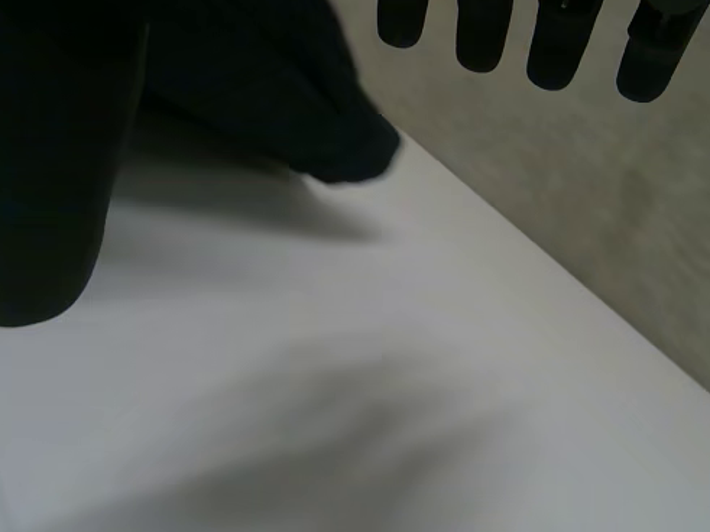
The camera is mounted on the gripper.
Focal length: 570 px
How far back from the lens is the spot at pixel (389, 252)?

The spot at pixel (389, 252) sits about 48.3 centimetres away.

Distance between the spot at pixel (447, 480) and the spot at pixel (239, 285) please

They're about 18.4 centimetres apart.

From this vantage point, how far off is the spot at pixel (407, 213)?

The spot at pixel (407, 213) sits about 53.9 centimetres away.

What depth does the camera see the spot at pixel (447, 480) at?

About 33.7 centimetres from the camera.

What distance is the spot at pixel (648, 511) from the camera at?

Around 37.3 centimetres.

